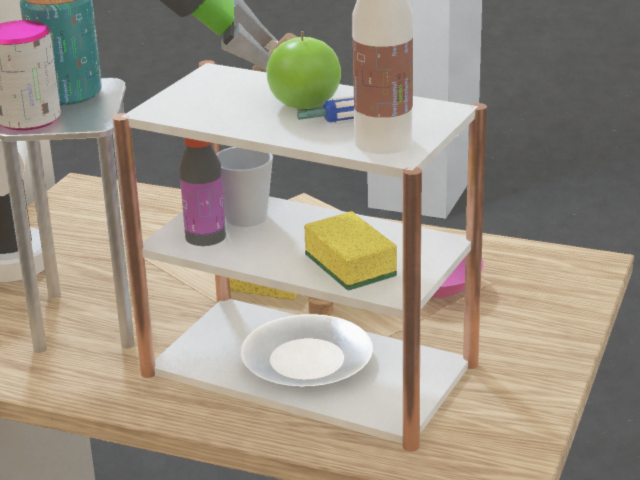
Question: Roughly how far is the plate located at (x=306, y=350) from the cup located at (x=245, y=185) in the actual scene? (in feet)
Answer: 0.7 feet

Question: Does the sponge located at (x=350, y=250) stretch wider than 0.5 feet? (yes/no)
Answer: no

